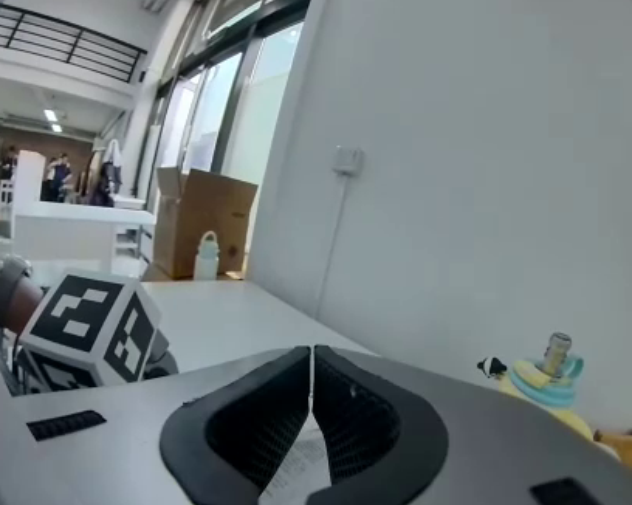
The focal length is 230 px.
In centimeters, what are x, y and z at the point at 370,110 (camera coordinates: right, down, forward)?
(18.0, -45.2, 66.5)

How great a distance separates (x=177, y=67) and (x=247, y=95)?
82.05 inches

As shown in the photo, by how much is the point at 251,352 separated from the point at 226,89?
2188 mm

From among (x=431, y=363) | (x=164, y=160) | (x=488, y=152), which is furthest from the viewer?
(x=164, y=160)

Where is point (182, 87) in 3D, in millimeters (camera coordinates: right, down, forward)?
(-1777, -2161, 2396)

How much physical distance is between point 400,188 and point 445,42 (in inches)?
19.61

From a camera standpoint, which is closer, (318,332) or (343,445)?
(343,445)

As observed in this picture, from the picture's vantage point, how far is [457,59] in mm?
495

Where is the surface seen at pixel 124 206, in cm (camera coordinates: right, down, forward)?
(-240.2, -53.5, 240.0)

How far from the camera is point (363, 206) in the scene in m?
0.695

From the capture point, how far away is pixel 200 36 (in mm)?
2193

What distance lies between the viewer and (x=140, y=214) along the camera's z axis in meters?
1.648

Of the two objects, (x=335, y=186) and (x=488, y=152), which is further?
(x=335, y=186)

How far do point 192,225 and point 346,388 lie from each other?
0.914 metres

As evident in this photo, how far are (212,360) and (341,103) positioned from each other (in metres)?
0.845

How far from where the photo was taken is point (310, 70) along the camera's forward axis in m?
0.792

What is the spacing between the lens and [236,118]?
1630 millimetres

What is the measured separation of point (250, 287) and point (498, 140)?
0.900 meters

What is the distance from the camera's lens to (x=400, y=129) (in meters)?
0.616

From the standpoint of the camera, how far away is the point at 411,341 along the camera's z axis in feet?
2.008

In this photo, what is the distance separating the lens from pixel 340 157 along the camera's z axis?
0.719 metres

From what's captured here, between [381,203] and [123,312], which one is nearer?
[123,312]

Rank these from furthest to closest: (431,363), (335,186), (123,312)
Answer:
(335,186)
(431,363)
(123,312)
